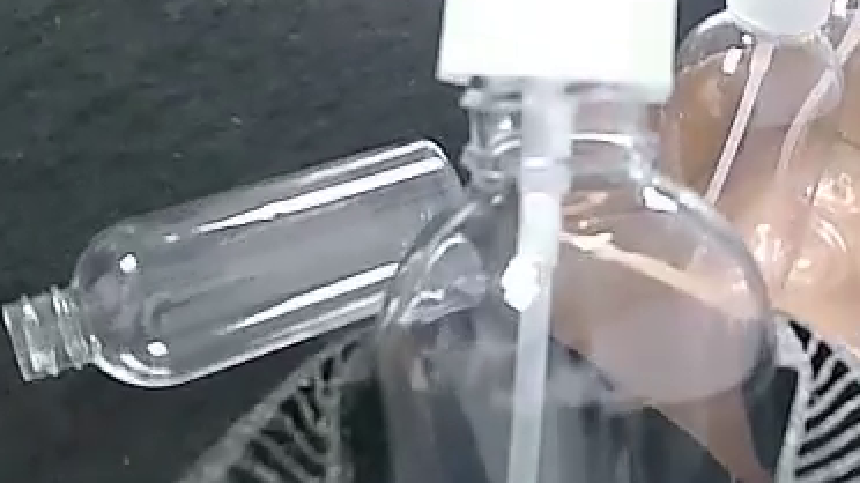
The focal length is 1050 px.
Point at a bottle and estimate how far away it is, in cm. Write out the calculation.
Pixel: (183, 292)
Edges: (213, 196), (265, 352)
Apparent size = √((265 - 213)² + (352 - 196)²) = 164 px
Actual size ≈ 4.2 cm
Depth = focal length · actual size / apparent size = 1050 · 4.2 / 164 = 26.9 cm
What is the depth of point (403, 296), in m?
0.122
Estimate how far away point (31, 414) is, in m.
0.252
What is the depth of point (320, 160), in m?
0.330
